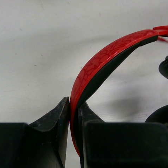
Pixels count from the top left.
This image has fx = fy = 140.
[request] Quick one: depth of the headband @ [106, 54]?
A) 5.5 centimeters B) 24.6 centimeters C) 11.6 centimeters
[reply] C) 11.6 centimeters
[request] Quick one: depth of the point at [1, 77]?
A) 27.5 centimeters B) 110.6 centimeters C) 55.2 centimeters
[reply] A) 27.5 centimeters
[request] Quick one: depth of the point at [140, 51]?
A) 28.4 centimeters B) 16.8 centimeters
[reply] A) 28.4 centimeters
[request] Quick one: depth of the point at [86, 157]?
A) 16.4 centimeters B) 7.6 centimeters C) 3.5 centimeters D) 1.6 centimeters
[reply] C) 3.5 centimeters
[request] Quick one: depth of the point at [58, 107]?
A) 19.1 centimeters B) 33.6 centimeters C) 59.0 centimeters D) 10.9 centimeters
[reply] D) 10.9 centimeters
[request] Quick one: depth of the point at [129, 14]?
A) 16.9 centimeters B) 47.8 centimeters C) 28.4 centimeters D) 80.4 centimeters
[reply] C) 28.4 centimeters
